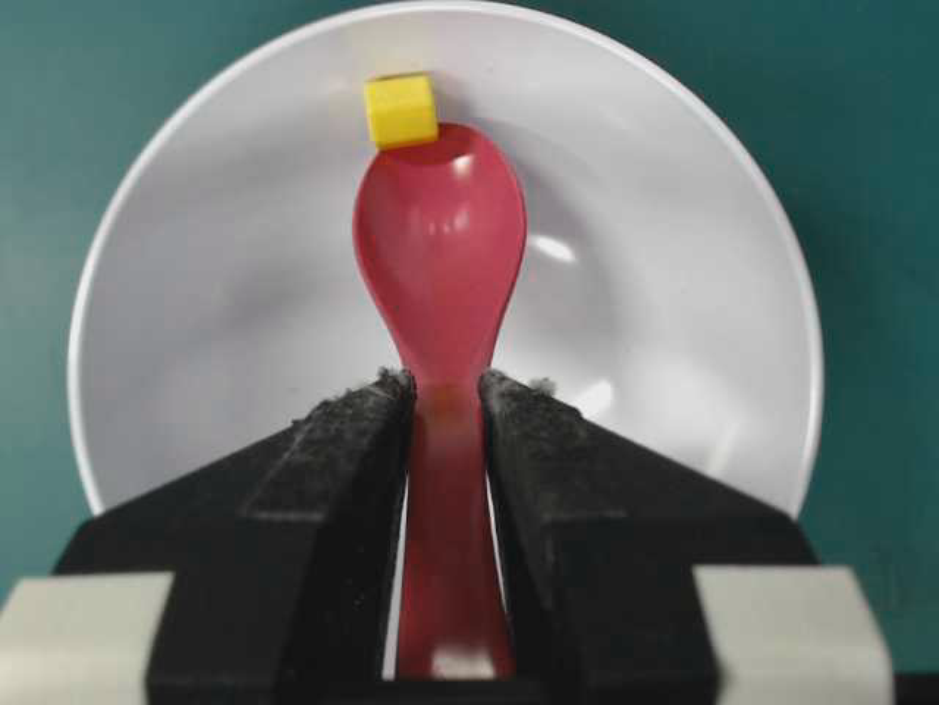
(1) Estimate the distance that separates the bowl seen at [660, 294] and the block seen at [401, 109]. Roughly is fine.
Solution: 8 centimeters
(2) Guess how far the block is from the lens. Roughly is fine.
Solution: 21 centimeters
(3) From this vantage point, how far off is the bowl? Roughly is fine.
Solution: 23 centimeters
